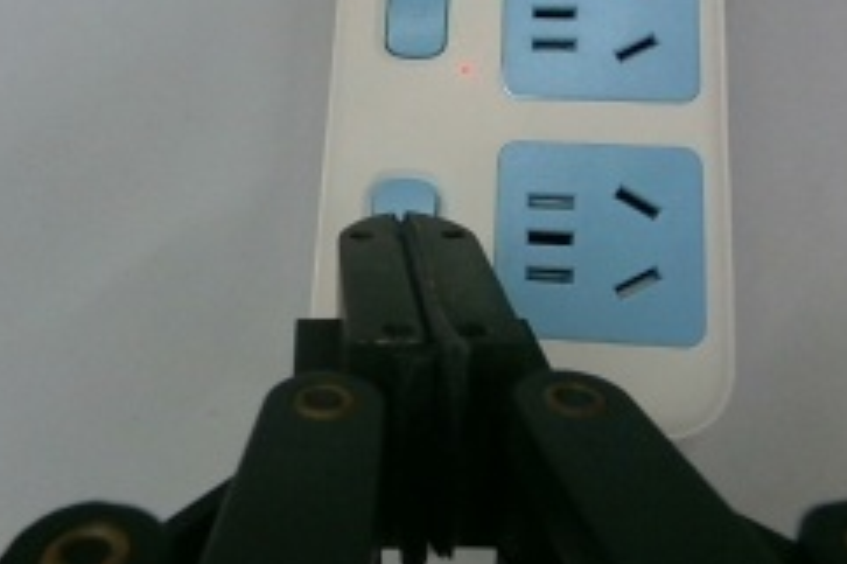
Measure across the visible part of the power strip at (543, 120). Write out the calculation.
Physical size ≈ 6.9 cm
Edges: (330, 120), (722, 120)
Size in the image = 722 - 330 = 392 px
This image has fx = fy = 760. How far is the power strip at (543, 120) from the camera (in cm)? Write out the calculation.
Depth = focal length × physical size / size in the image = 760 × 6.9 / 392 = 13.4 cm
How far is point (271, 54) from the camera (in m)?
0.180
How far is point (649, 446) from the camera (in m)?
0.065
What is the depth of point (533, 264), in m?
0.131
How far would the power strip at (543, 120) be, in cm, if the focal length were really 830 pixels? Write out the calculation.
Depth = focal length × physical size / size in the image = 830 × 6.9 / 392 = 14.6 cm
